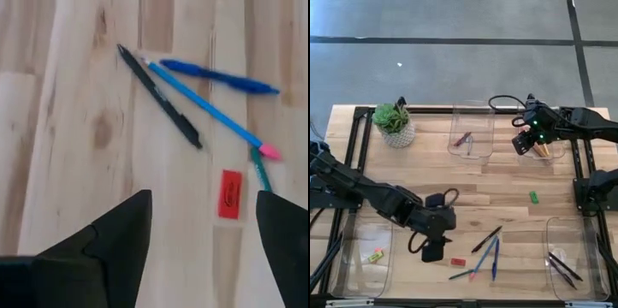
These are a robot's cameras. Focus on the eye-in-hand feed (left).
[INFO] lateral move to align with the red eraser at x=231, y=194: right: 0.038 m
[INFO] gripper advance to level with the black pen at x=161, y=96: 0.204 m
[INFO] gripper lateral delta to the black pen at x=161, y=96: left: 0.035 m
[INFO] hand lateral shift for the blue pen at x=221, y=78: right: 0.031 m
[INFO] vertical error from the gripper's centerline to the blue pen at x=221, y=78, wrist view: up: 0.032 m
